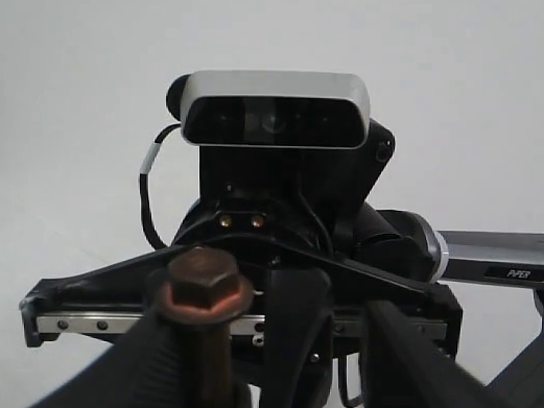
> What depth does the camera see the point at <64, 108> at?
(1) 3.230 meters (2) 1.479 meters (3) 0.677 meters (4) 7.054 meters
3
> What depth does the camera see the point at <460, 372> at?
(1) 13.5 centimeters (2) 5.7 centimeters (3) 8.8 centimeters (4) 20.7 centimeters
3
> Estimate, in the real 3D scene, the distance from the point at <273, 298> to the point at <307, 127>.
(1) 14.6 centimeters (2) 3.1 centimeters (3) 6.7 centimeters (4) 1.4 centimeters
3
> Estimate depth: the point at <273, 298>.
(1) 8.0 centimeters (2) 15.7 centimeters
2
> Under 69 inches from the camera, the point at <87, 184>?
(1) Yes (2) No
1
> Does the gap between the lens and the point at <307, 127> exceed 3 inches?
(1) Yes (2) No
1
